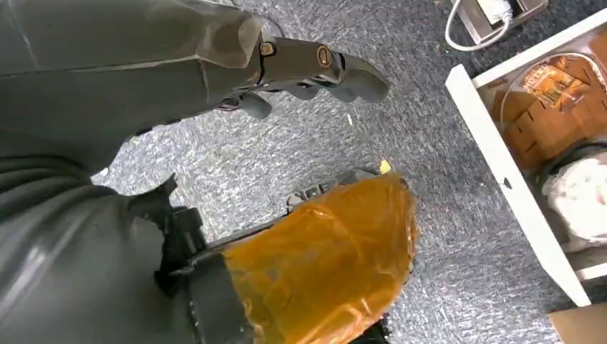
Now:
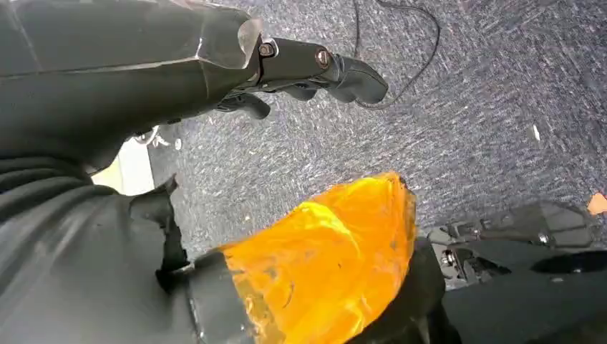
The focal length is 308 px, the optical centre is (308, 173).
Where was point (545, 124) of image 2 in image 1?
[354, 113]
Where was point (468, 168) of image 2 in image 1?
[311, 147]
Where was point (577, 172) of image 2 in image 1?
[373, 146]
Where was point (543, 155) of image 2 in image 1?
[355, 135]
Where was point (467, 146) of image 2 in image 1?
[308, 130]
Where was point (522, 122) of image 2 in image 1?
[341, 111]
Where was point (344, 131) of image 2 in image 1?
[218, 120]
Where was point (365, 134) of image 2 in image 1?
[235, 122]
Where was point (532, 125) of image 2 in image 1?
[347, 114]
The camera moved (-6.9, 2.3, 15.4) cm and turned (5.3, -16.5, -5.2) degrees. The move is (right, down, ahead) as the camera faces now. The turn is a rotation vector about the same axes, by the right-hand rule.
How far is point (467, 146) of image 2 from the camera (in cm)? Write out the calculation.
In image 1: (308, 130)
Lens distortion: small
With the camera's turn undone = (308, 130) rotated by (-5.3, 16.5, 5.2) degrees = (402, 162)
Parallax in x = 402 - 467 = -65 px
Pixels from centre = 402 - 308 = 94 px
Depth = (focal length * move right - pixels from centre * move ahead) / parallax = (308 * (-6.9) - 94 * 15.4) / (-65) = (-2125.2 - 1447.6) / (-65) = -3572.8 / (-65) = 55.0 cm
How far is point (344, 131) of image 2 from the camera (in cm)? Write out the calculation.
In image 1: (218, 120)
Lens distortion: small
With the camera's turn undone = (218, 120) rotated by (-5.3, 16.5, 5.2) degrees = (313, 147)
Parallax in x = 313 - 344 = -31 px
Pixels from centre = 313 - 308 = 5 px
Depth = (focal length * move right - pixels from centre * move ahead) / parallax = (308 * (-6.9) - 5 * 15.4) / (-31) = (-2125.2 - 77) / (-31) = -2202.2 / (-31) = 71.0 cm
